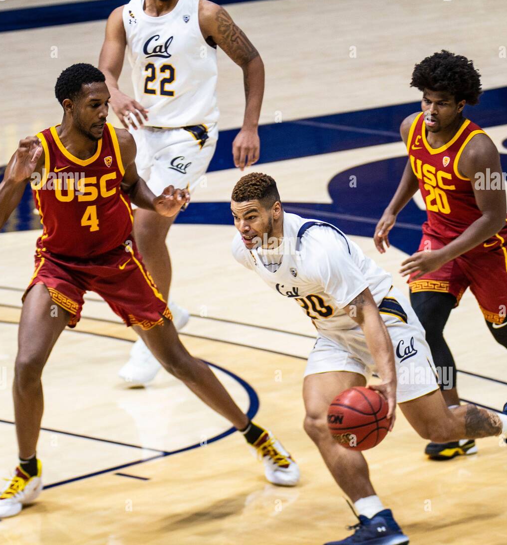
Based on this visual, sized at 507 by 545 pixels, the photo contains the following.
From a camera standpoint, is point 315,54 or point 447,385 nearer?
point 447,385

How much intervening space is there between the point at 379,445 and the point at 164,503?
43.6 inches

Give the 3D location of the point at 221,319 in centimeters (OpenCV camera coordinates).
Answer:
(-18, 27, 770)

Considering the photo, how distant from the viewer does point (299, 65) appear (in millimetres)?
14138

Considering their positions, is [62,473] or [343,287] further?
[62,473]

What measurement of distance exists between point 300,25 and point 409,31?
1.45m

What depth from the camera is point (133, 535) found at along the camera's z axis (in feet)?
16.9

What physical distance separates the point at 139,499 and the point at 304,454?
34.4 inches

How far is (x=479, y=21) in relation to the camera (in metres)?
15.8

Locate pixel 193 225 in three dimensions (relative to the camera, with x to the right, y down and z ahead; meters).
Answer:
(-0.43, -0.33, 9.49)

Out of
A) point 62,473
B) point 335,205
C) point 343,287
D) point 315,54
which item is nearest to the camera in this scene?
point 343,287

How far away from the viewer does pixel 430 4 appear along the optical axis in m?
17.2

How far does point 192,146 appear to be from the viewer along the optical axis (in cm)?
705

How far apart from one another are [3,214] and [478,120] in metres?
7.32

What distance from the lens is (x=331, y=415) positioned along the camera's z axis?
4.82 meters

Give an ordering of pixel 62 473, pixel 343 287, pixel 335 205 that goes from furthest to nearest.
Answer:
pixel 335 205, pixel 62 473, pixel 343 287

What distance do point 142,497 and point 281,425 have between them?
102 centimetres

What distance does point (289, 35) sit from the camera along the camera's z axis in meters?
15.6

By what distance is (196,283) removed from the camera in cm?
832

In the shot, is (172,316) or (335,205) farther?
(335,205)

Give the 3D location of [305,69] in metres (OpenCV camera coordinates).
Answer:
(0.54, -2.13, 13.93)

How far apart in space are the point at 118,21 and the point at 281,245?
98.4 inches

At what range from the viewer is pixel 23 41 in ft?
51.8
